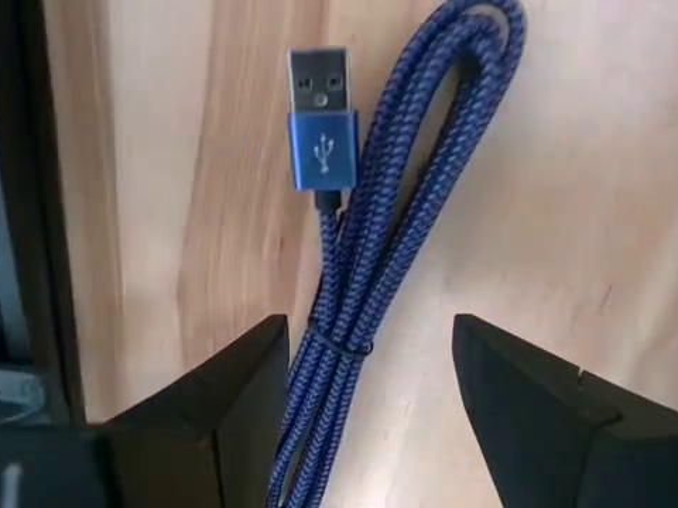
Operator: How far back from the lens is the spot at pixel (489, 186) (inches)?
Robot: 4.0 in
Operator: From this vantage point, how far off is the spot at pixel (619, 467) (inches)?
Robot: 2.1 in
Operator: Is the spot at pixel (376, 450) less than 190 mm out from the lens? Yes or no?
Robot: Yes
